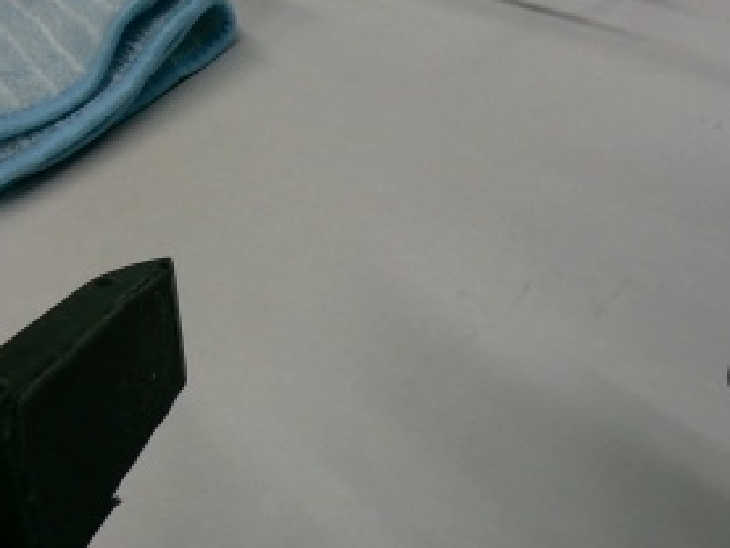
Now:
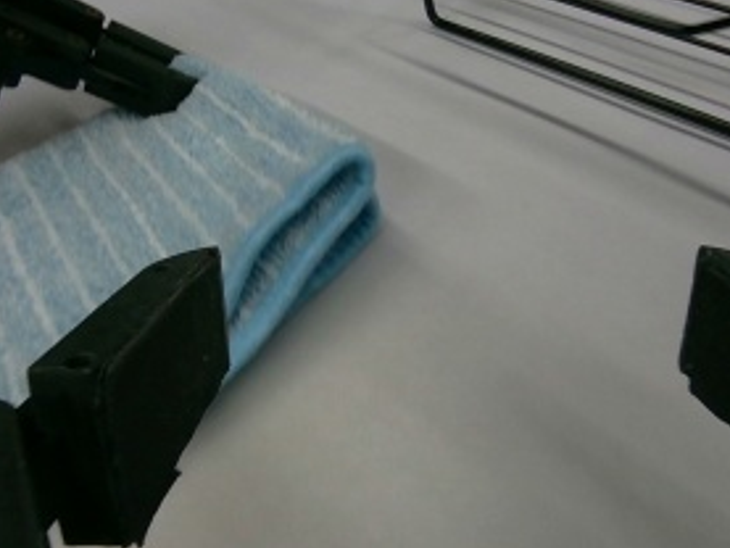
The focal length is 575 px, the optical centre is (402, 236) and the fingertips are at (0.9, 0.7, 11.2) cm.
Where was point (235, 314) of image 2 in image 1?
[110, 80]
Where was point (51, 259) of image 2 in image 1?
out of view
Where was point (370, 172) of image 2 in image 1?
out of view
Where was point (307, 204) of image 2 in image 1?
out of view
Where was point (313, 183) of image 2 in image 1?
out of view
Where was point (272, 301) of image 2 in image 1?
[138, 66]
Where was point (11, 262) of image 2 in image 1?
out of view
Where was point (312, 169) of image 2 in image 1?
out of view
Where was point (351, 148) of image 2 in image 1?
out of view
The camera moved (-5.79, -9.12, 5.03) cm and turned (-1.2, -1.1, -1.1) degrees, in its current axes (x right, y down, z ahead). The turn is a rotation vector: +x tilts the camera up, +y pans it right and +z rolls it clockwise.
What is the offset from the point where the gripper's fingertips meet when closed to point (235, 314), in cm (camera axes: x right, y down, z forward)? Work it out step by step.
Match in image 1: (110, 80)
Lens distortion: small
Corrected for the turn = (110, 80) rotated by (1.2, 1.1, 1.1) degrees = (125, 63)
Shift in y = 63 - 314 = -251 px
Pixels from centre = 63 - 236 = -173 px
Depth = (focal length * move down - pixels from centre * move ahead) / shift = (575 * (-9.12) - (-173) * 5.03) / (-251) = (-5244 - (-870.19)) / (-251) = -4373.81 / (-251) = 17.4 cm
Right of the camera = (x - centre x) * depth / focal length = (235 - 402) * 17.4 / 575 = -5.1 cm
Down from the camera = (y - centre y) * depth / focal length = (314 - 236) * 17.4 / 575 = 2.4 cm
From the fingertips = (right, down, depth) - fingertips = (-5.1, 2.4, 17.4) - (0.9, 0.7, 11.2) = (-6.0, 1.7, 6.2) cm
Between the fingers? no
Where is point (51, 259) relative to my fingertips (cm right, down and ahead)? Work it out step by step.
Match in image 1: out of view, so can't triangulate
Depth by eye ~ 19.4 cm
Right of the camera = (x - centre x) * depth / focal length = (51 - 402) * 19.4 / 575 = -11.8 cm
Down from the camera = (y - centre y) * depth / focal length = (259 - 236) * 19.4 / 575 = 0.8 cm
From the fingertips = (right, down, depth) - fingertips = (-11.8, 0.8, 19.4) - (0.9, 0.7, 11.2) = (-12.7, 0.1, 8.2) cm
Between the fingers? no
